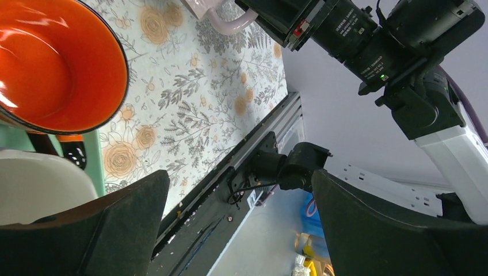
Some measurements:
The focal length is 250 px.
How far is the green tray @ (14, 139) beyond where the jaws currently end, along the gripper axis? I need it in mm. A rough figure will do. 49
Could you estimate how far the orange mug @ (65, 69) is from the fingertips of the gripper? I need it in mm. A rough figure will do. 196
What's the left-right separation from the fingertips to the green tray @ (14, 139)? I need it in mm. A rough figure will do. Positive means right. -188
